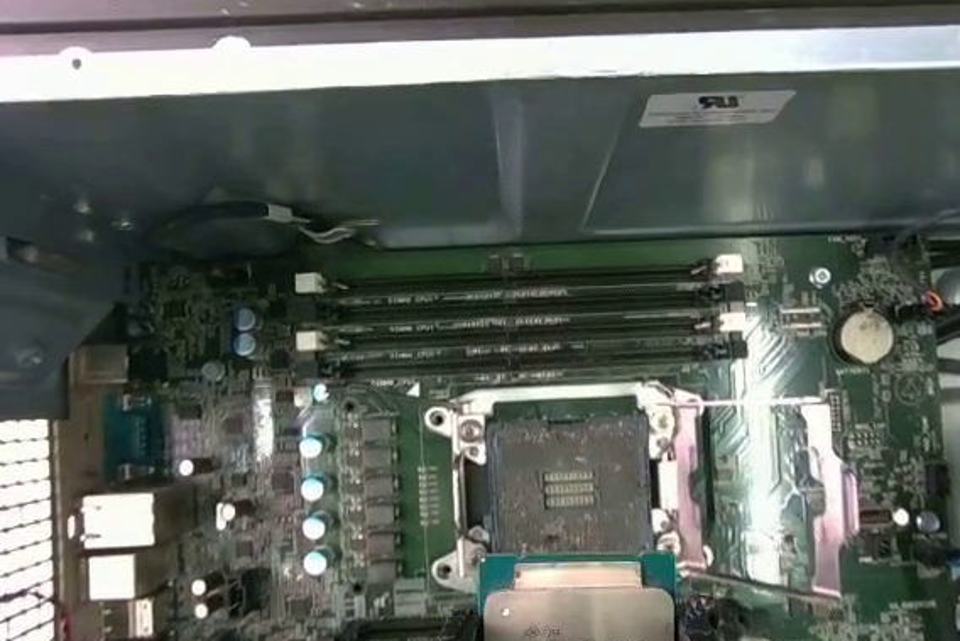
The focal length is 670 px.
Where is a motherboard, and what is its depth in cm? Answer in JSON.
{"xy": [343, 423], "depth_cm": 24.7}
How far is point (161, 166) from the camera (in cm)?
15.6
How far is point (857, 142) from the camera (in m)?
0.166
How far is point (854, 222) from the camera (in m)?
0.247
